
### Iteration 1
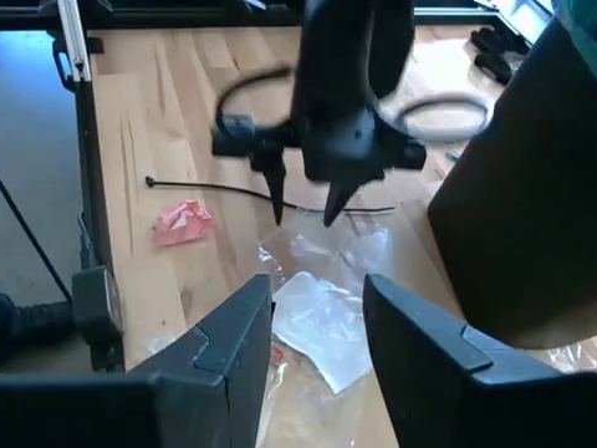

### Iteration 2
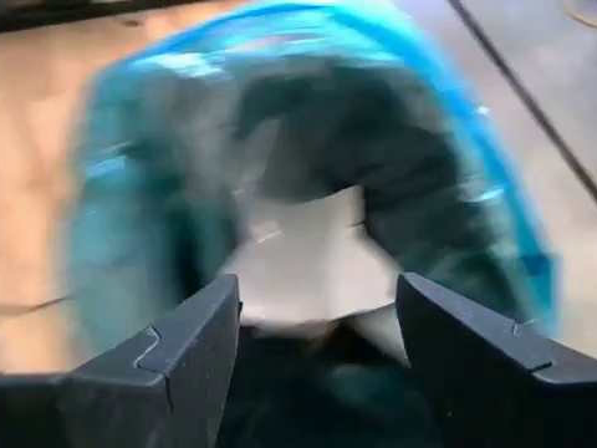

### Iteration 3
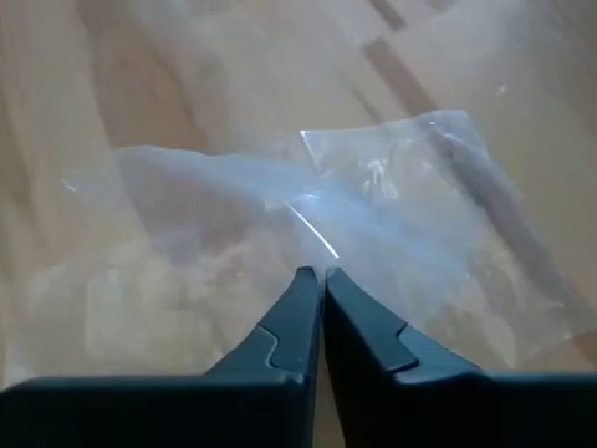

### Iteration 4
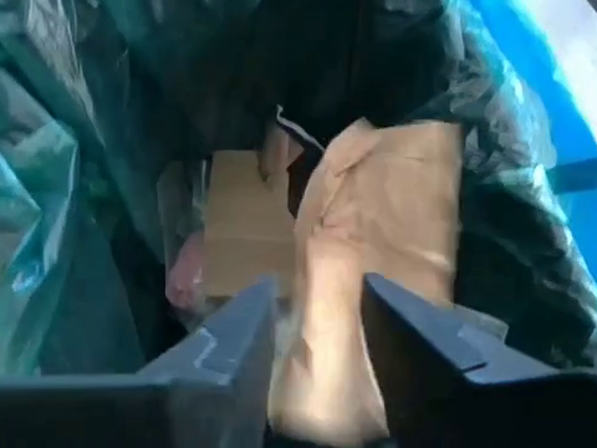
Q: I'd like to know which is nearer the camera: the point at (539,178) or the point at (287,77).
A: the point at (539,178)
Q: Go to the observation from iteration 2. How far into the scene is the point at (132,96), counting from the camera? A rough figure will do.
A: 19 cm
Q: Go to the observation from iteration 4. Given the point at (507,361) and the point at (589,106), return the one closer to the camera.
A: the point at (507,361)
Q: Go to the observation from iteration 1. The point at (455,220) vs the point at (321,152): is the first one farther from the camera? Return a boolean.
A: true
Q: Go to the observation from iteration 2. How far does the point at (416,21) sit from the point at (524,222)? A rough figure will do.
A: 209 cm
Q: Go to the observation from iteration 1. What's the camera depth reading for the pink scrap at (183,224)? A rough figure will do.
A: 40 cm
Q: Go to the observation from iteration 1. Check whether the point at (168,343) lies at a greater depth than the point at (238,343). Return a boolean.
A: true
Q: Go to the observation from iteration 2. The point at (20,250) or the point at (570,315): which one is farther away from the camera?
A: the point at (570,315)
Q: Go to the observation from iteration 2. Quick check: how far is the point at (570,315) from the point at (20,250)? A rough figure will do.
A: 183 cm
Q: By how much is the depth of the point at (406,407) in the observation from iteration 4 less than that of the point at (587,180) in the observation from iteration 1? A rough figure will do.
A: 20 cm
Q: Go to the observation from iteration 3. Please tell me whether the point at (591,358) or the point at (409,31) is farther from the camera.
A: the point at (409,31)
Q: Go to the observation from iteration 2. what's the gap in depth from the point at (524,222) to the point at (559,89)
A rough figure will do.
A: 185 cm
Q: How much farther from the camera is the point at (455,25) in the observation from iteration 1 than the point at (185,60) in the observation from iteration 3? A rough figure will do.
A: 63 cm
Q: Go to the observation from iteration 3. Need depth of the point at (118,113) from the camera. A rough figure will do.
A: 12 cm
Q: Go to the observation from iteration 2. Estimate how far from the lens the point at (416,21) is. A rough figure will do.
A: 200 cm
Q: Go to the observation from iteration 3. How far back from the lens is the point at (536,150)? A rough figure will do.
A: 11 cm
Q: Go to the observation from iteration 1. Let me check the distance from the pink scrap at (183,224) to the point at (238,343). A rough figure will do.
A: 35 cm
